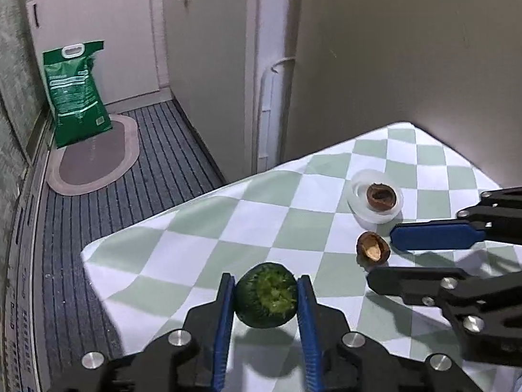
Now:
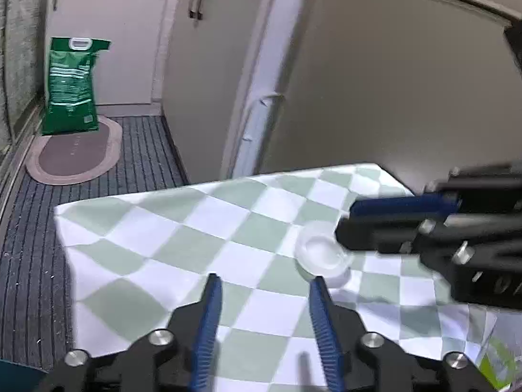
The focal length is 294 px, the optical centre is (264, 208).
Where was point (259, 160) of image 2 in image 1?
[282, 129]
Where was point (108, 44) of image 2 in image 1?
[101, 43]
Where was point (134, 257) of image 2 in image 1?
[178, 289]
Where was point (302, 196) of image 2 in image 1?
[340, 178]
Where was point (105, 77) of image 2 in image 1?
[107, 76]
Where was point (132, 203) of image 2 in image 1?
[159, 229]
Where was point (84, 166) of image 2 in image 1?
[106, 168]
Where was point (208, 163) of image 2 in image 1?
[231, 139]
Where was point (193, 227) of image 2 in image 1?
[230, 241]
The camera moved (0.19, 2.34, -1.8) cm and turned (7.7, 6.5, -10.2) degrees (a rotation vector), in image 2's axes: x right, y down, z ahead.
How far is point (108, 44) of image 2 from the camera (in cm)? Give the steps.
In image 1: (101, 43)
Lens distortion: too large to triangulate
Depth ≈ 98.2 cm
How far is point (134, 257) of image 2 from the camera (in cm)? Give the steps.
In image 1: (178, 289)
Lens distortion: too large to triangulate
Depth ≈ 15.1 cm
